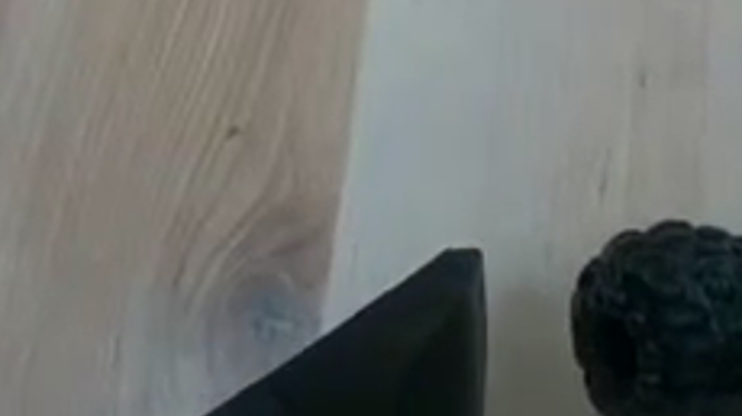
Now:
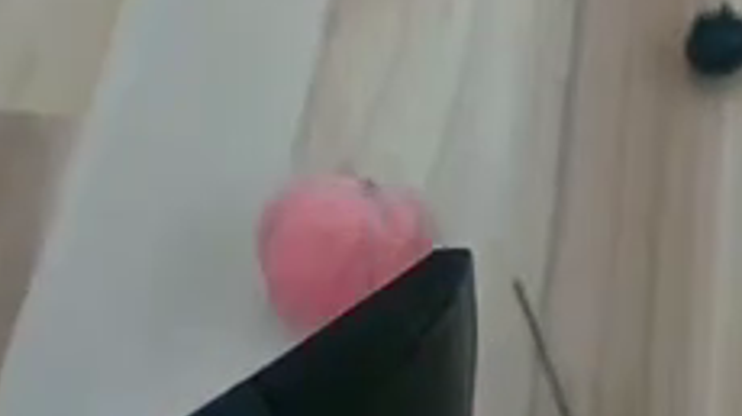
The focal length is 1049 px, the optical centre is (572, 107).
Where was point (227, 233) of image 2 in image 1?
out of view
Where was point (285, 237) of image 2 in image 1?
out of view
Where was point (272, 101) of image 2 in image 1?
out of view
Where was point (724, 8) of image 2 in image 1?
out of view
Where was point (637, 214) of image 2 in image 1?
out of view
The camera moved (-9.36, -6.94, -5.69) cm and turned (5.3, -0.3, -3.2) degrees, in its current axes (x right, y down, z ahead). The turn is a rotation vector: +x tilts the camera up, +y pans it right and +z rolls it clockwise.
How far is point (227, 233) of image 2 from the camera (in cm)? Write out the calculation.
In image 1: out of view, so can't triangulate
Depth ≈ 20.7 cm
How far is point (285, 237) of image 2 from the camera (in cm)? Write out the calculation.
In image 1: out of view, so can't triangulate
Depth ≈ 18.3 cm
